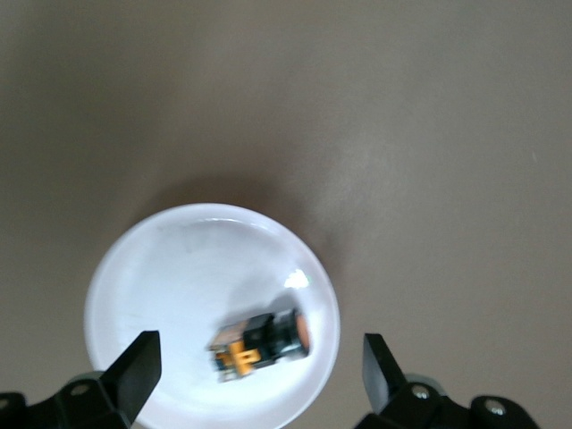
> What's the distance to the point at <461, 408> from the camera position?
0.104 metres.
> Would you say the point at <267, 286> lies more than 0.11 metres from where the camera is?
Yes.
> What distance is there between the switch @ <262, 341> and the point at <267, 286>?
0.043 metres.
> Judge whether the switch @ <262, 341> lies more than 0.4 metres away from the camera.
No.
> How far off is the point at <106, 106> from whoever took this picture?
0.254 metres.
